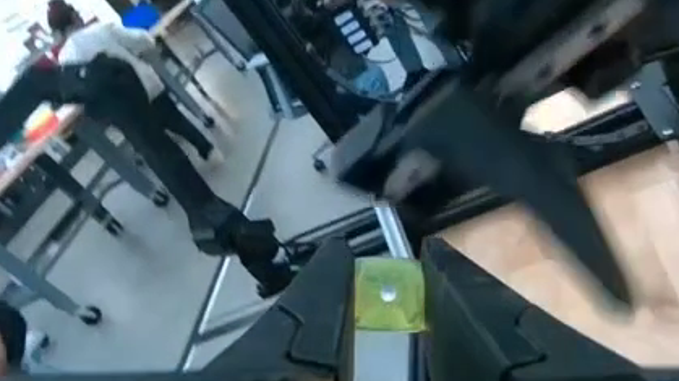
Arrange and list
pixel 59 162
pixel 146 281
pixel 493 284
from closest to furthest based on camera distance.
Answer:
pixel 493 284 < pixel 146 281 < pixel 59 162

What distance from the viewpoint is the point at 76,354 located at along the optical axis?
3.175 metres

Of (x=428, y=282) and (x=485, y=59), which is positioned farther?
(x=485, y=59)

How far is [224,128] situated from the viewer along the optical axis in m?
4.766

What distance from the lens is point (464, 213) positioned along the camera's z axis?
0.680m

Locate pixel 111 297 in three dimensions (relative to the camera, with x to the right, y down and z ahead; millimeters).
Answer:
(-1541, 719, 3561)

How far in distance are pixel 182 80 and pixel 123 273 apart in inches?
84.81

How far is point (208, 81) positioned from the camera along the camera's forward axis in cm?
527.9

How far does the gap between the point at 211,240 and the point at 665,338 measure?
550 mm

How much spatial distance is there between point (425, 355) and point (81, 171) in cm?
397.2

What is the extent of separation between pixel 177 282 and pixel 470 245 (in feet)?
9.046

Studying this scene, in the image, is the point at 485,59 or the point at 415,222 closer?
the point at 485,59

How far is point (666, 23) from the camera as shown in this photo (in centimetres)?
14.8

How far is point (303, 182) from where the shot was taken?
9.899 feet

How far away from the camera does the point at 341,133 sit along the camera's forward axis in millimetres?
619

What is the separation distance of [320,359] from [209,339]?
256.9cm

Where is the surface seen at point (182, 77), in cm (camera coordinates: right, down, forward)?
(-155.4, -112.3, 515.8)

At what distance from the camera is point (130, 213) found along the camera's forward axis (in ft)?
15.383

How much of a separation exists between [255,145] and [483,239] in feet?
11.505

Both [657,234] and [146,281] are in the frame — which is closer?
[657,234]

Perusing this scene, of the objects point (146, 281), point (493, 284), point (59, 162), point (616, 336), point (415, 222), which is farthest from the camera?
point (59, 162)

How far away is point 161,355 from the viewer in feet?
8.550

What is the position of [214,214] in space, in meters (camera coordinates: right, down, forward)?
(-0.176, 0.034, 0.744)
